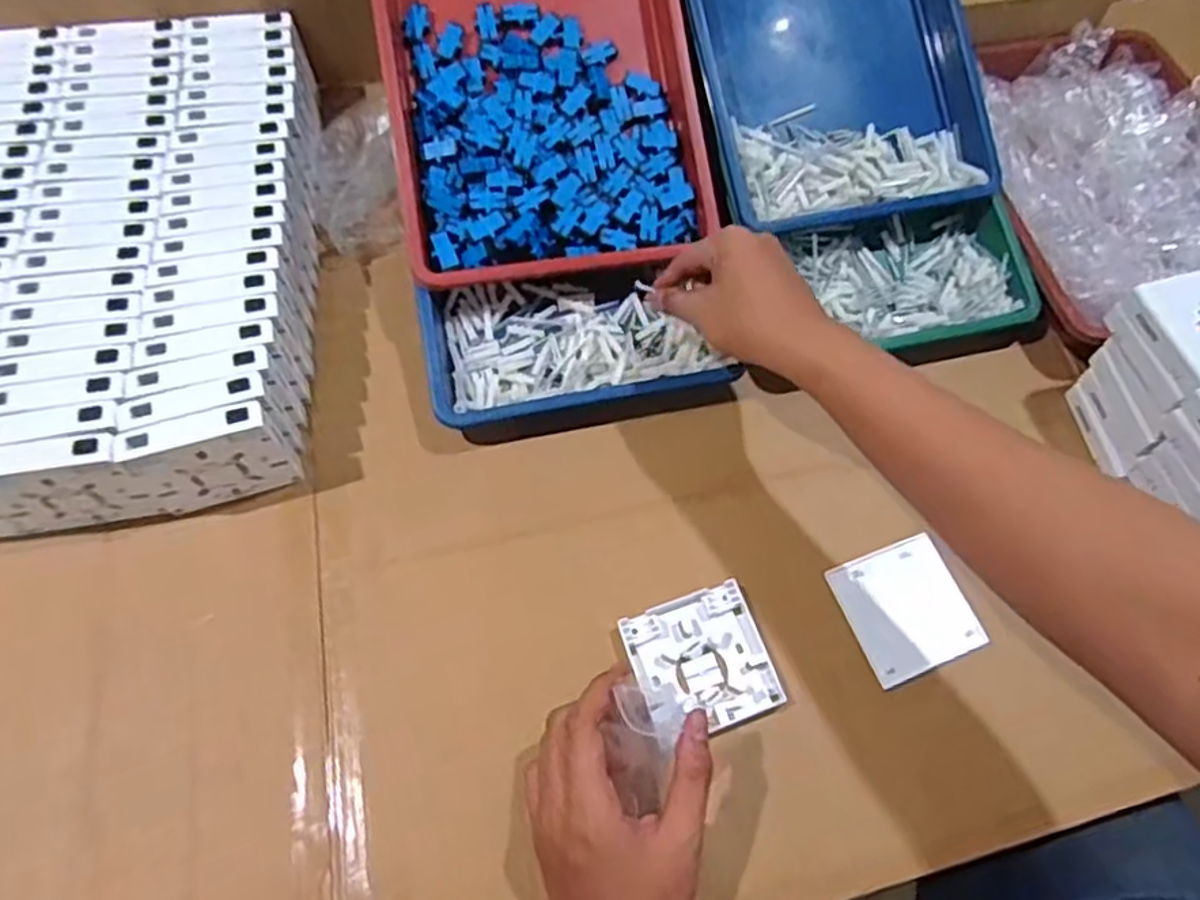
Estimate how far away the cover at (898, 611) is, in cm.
56.4
